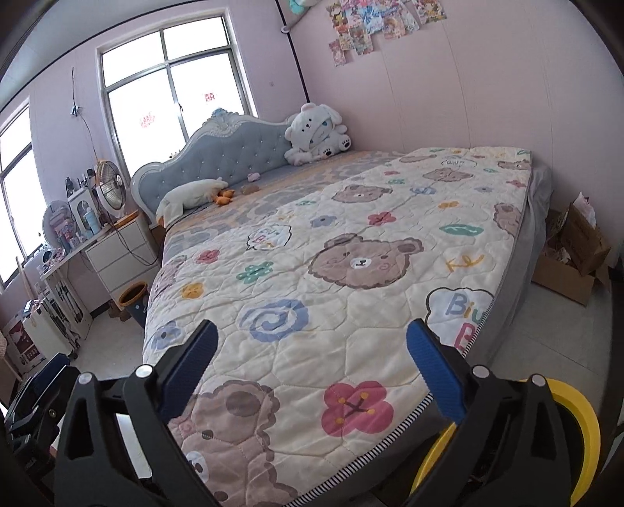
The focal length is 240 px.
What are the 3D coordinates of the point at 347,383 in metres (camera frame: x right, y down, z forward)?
(0.041, 0.159, 0.261)

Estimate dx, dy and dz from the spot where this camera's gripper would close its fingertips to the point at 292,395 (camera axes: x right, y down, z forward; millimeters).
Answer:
(-27, 137, 127)

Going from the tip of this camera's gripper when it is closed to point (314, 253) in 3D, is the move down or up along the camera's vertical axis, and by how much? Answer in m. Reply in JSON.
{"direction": "up", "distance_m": 0.036}

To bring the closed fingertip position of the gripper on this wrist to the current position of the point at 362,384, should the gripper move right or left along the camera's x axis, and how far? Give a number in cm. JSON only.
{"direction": "right", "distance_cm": 5.8}

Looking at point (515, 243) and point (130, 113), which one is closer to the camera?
point (515, 243)

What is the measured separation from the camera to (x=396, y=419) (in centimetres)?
20.4

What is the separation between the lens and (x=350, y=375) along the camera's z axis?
0.27 m

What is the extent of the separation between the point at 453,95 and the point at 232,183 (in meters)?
1.98

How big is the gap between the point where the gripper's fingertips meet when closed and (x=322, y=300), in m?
0.28

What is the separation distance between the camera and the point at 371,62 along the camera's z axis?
1.47 meters

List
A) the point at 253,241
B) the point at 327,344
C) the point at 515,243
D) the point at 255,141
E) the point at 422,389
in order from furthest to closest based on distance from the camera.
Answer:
the point at 255,141 > the point at 253,241 > the point at 515,243 > the point at 327,344 > the point at 422,389

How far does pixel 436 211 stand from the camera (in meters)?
0.61

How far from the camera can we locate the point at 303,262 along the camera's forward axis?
54.1cm

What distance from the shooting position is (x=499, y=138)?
1028 millimetres

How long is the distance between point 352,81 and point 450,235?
6.509ft

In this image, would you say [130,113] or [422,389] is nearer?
[422,389]

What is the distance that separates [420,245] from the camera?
1.556 ft

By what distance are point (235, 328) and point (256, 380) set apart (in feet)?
0.41

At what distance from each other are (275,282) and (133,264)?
1757 mm

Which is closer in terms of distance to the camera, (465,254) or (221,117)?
(465,254)

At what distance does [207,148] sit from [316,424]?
2.27 metres

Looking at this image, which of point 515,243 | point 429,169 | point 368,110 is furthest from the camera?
point 368,110

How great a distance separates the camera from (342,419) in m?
0.22

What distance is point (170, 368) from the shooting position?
7.1cm

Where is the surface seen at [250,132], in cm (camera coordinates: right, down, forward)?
(-61.0, -118.0, 206.6)

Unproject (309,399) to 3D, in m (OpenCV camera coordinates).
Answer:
(-0.005, 0.176, 0.249)

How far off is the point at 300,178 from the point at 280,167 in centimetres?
72.6
